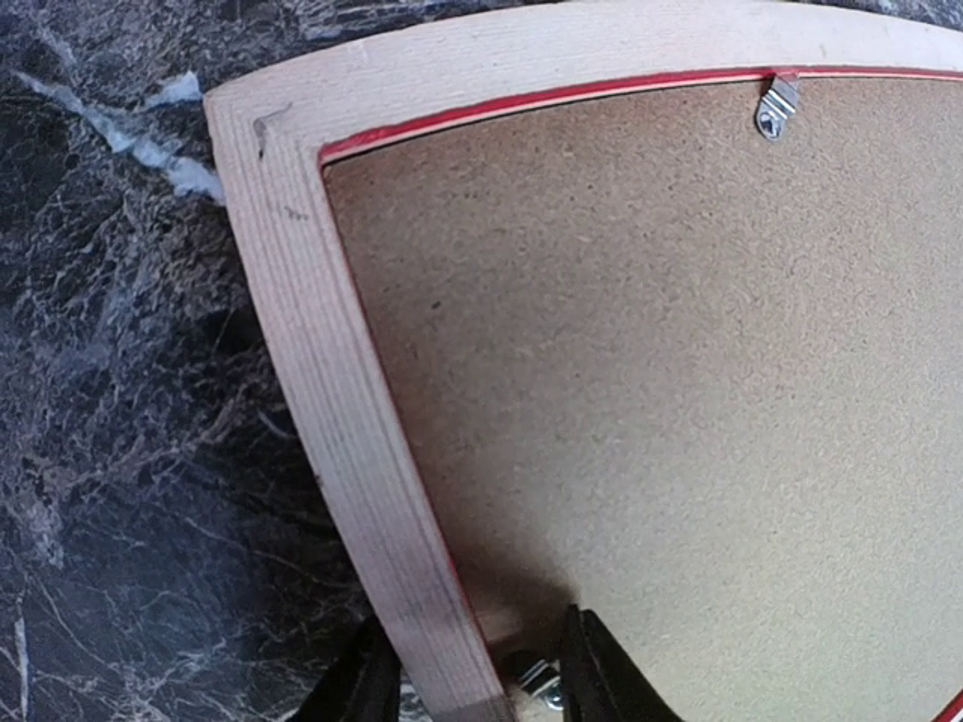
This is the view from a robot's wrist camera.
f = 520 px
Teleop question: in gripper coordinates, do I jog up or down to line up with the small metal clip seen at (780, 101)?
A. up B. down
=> A. up
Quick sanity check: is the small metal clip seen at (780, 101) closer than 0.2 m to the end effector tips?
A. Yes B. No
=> A. Yes
